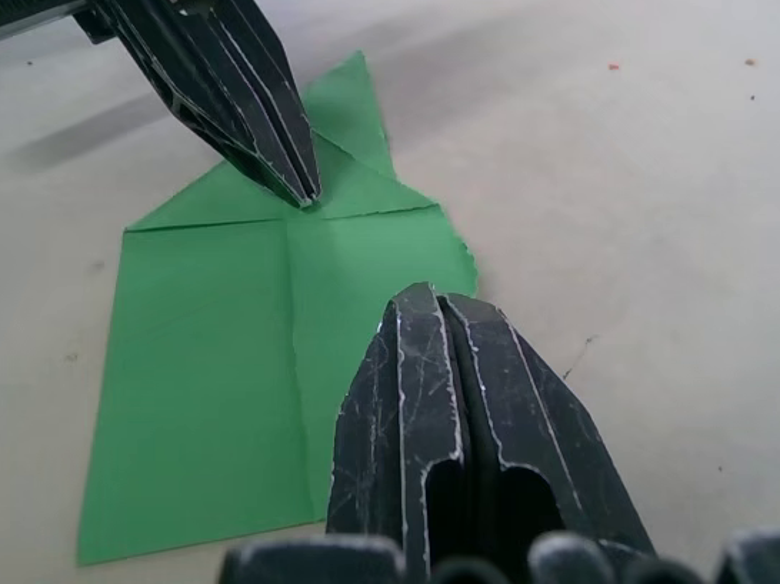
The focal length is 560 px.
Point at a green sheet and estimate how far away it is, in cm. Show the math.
Location: (247, 309)
Edges: (88, 480), (438, 207)
Size in the image = sqrt((438 - 88)^2 + (480 - 207)^2) = 444 px
True size: about 9.9 cm
Depth = focal length * true size / size in the image = 560 * 9.9 / 444 = 12.5 cm
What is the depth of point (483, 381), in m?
0.068
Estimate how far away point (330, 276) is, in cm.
13.6
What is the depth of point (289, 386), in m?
0.118
